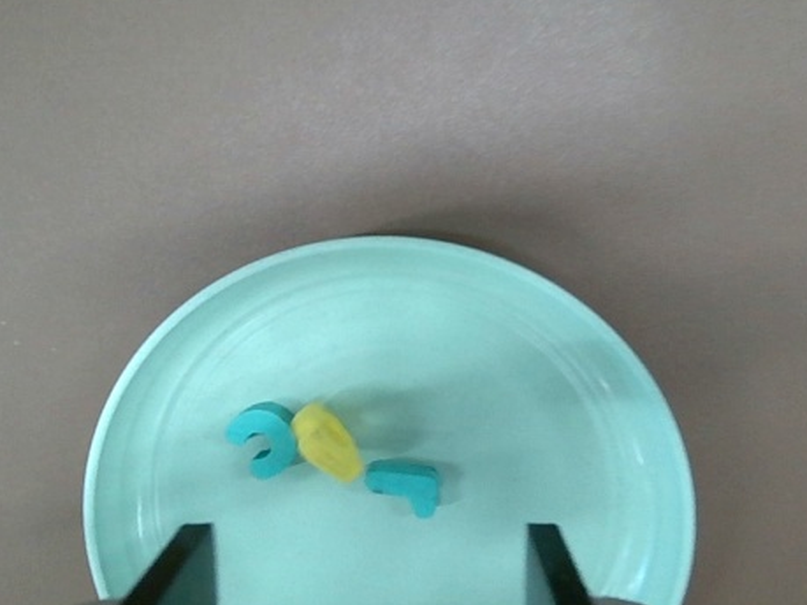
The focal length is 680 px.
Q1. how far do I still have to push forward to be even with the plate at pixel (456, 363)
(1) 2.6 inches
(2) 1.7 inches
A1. 1

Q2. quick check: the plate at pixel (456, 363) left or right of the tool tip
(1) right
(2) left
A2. 1

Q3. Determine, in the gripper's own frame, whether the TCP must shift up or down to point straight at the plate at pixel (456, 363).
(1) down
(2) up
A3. 2

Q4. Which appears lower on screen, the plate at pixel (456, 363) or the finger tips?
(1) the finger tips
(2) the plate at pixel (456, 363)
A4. 1

